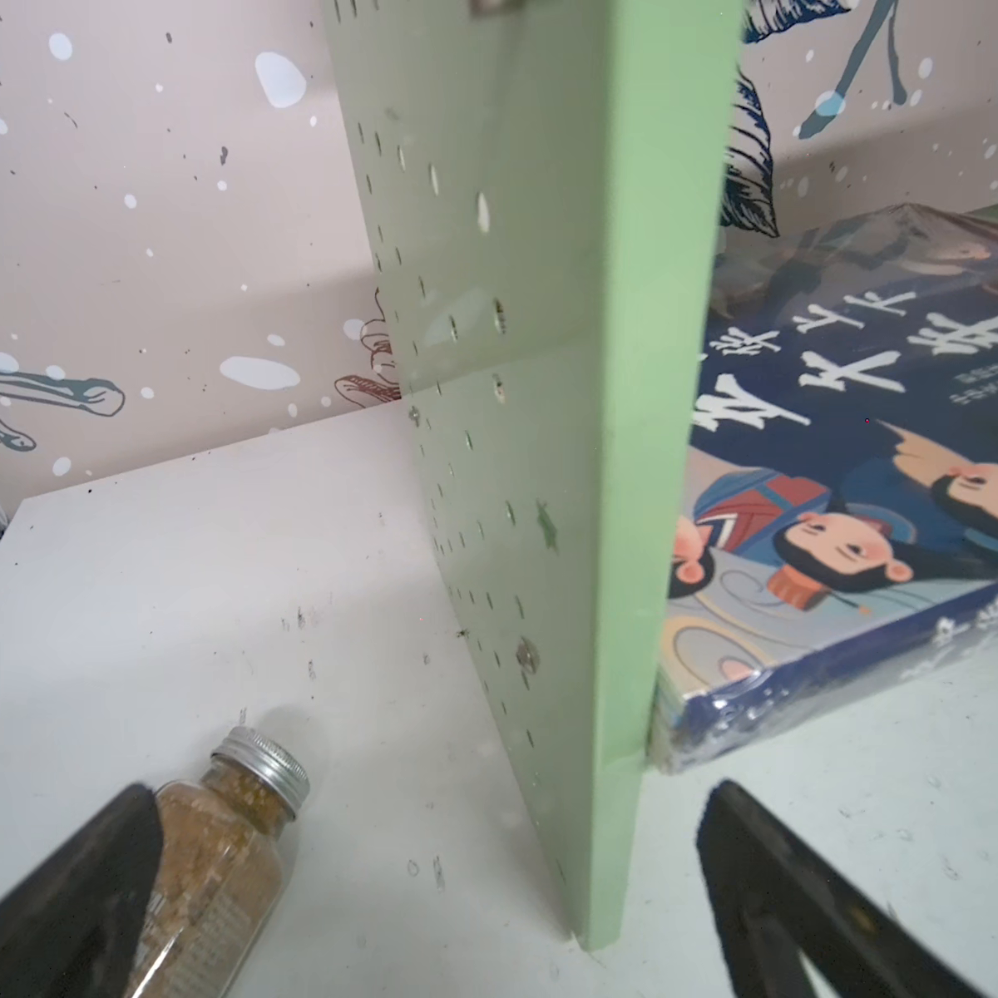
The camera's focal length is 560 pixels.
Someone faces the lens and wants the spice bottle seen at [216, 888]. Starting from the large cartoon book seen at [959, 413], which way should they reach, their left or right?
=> right
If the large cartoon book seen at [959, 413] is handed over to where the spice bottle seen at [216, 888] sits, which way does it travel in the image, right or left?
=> left
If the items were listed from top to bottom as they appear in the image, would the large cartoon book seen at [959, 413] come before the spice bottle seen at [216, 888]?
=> yes
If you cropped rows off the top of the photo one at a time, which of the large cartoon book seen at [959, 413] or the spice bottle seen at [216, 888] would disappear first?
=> the large cartoon book
